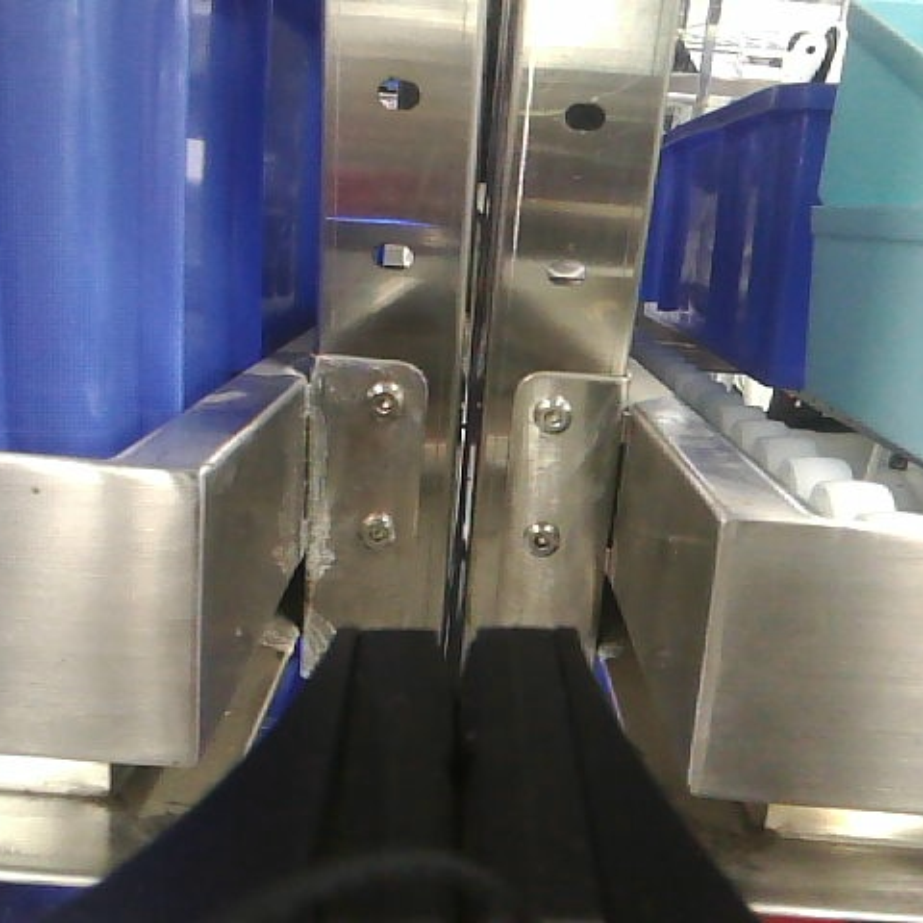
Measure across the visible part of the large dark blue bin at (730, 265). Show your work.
Real span ≈ 16.1 cm
Edge pixels: (720, 357), (749, 97)
Span in pixels = √((749 − 720)² + (357 − 97)²) = 262 px
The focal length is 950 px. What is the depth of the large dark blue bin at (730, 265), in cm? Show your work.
Distance from the camera = focal length × real span ÷ span in pixels = 950 × 16.1 ÷ 262 = 58.4 cm
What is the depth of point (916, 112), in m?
0.374
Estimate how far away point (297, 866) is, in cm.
6.8
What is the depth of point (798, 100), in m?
0.520
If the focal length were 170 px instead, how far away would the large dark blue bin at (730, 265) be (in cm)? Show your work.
Distance from the camera = focal length × real span ÷ span in pixels = 170 × 16.1 ÷ 262 = 10.4 cm
